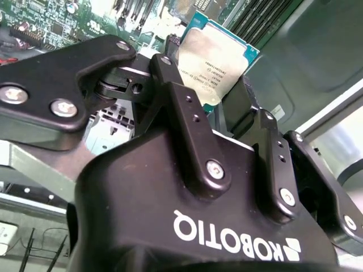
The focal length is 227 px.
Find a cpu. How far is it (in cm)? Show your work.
Pixel: (217, 59)
Endpoints: (180, 46), (235, 83)
Apparent size = sqrt((235 - 180)^2 + (83 - 46)^2) = 66 px
True size ≈ 4.0 cm
Depth = focal length * true size / apparent size = 227 * 4.0 / 66 = 13.8 cm
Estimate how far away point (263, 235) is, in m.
0.06
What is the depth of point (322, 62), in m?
0.18
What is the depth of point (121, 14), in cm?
24.9
